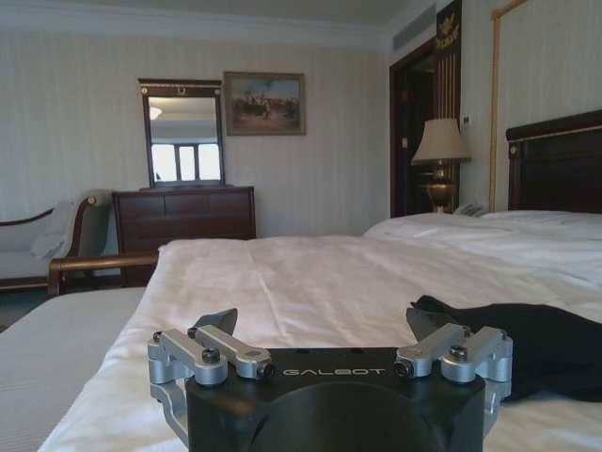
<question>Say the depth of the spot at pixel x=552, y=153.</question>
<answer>It's about 210.5 cm away.</answer>
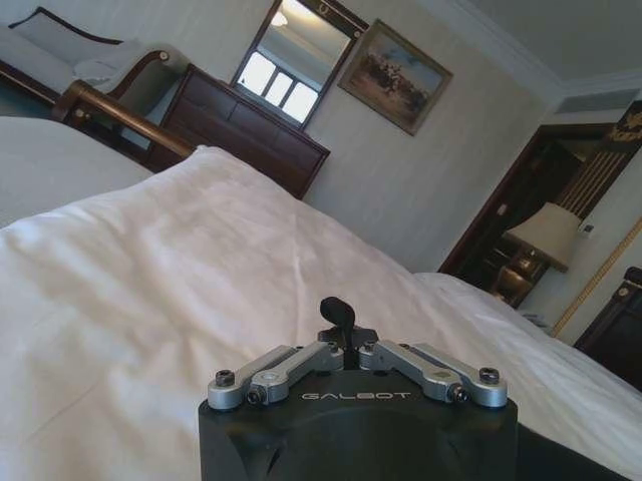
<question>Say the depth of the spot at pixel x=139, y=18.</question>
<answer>It's about 301.0 cm away.</answer>
